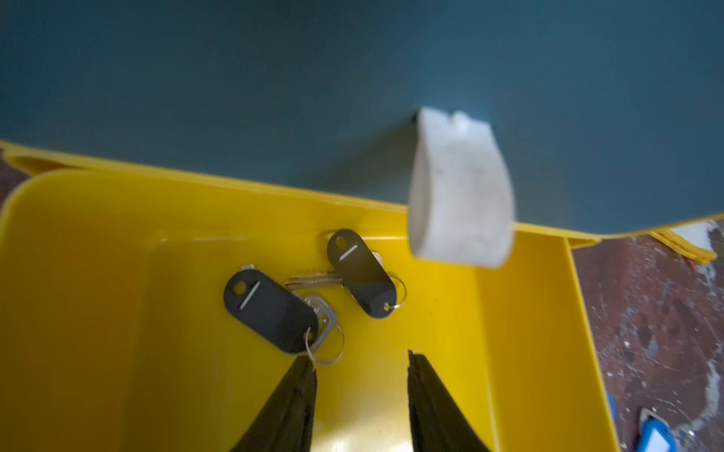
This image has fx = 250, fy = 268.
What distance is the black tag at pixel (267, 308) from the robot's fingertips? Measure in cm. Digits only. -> 5.4
